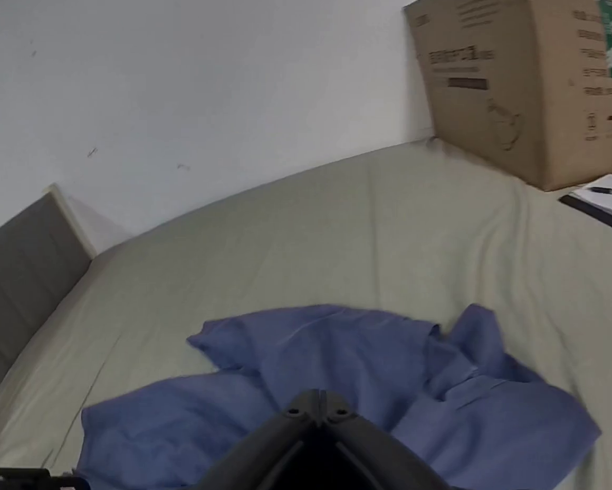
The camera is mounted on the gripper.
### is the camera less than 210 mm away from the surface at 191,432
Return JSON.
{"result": false}

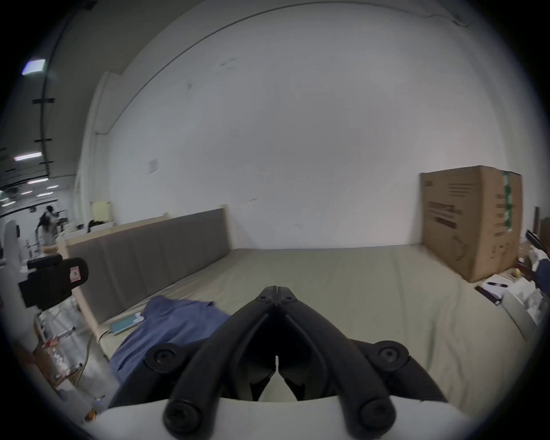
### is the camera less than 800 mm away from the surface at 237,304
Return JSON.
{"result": true}

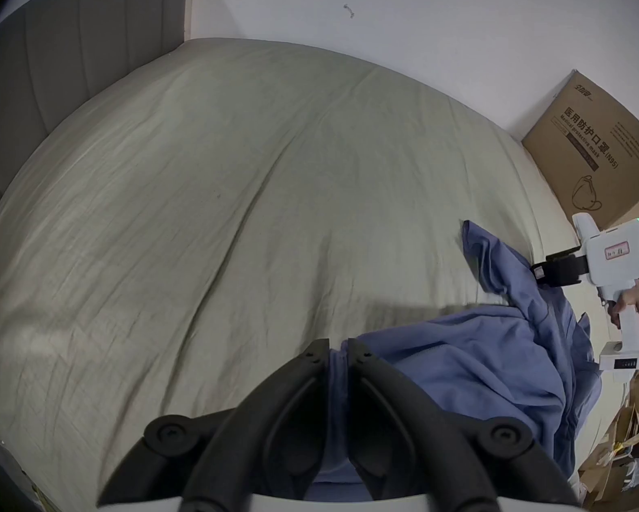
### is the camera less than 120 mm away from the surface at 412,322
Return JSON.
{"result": false}

